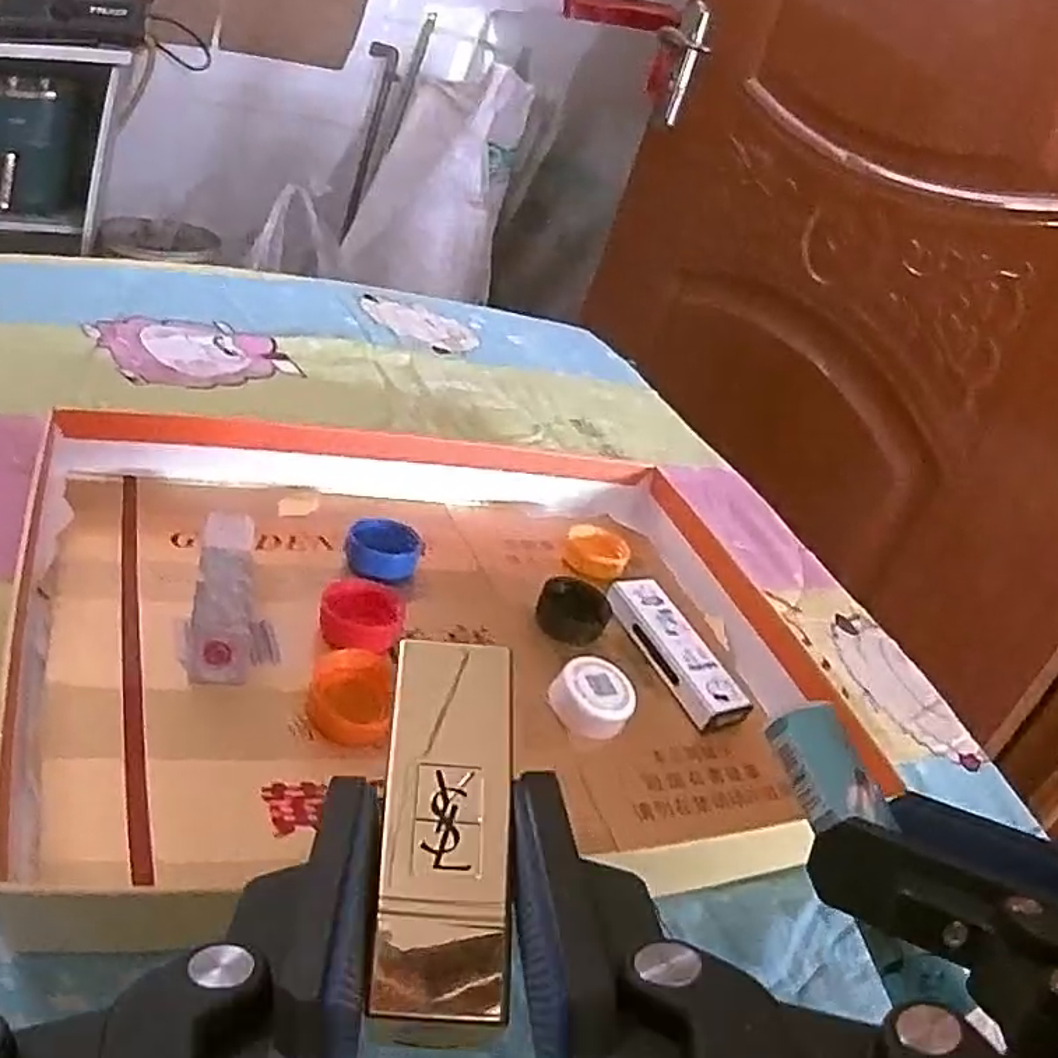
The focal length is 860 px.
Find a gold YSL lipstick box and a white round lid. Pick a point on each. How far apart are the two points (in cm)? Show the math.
Gold YSL lipstick box: at (443, 854), depth ≈ 10.9 cm
White round lid: at (591, 696), depth ≈ 30.0 cm
Gap across the image ≈ 5.2 cm
Depth gap = 30.0 - 10.9 = 19.1 cm
Straight-line distance = sqrt(gap across the image^2 + depth gap^2) = sqrt(5.2^2 + 19.1^2) = 19.8 cm
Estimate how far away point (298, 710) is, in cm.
27.2
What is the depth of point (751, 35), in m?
0.84
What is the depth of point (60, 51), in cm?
119.5
